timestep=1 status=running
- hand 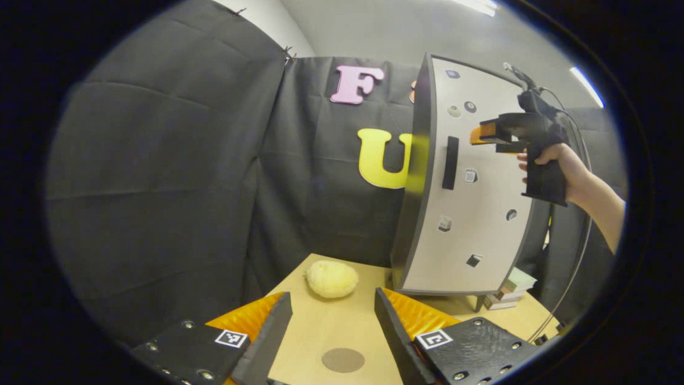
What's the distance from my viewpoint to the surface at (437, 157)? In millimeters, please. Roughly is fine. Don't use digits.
four hundred seventy-one millimetres
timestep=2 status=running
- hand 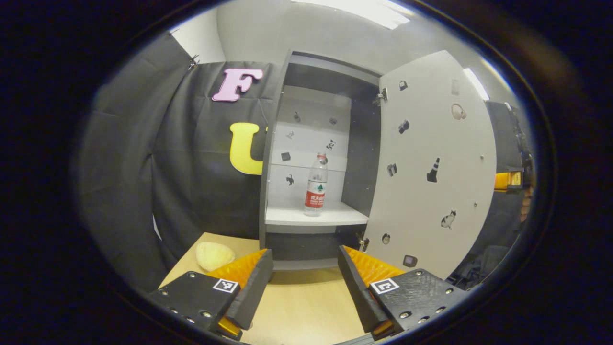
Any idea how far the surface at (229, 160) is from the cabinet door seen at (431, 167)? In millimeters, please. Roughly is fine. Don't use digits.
eight hundred seventy-five millimetres
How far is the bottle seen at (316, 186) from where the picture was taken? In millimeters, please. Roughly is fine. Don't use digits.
four hundred ninety-nine millimetres
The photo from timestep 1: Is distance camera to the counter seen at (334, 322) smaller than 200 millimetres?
no
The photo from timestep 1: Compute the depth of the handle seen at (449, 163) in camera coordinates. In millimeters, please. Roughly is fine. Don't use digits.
four hundred sixty millimetres
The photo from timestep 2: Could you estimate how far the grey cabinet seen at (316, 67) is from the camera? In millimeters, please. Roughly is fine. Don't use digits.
four hundred twenty-six millimetres
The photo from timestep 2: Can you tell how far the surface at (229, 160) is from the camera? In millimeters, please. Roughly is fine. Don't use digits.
seven hundred sixty-nine millimetres
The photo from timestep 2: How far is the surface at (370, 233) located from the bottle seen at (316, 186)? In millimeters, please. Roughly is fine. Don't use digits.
two hundred seventy-four millimetres
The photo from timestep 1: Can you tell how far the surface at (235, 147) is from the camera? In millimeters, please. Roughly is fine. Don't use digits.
eight hundred twenty millimetres
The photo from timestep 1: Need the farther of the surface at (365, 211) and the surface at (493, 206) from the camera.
the surface at (365, 211)
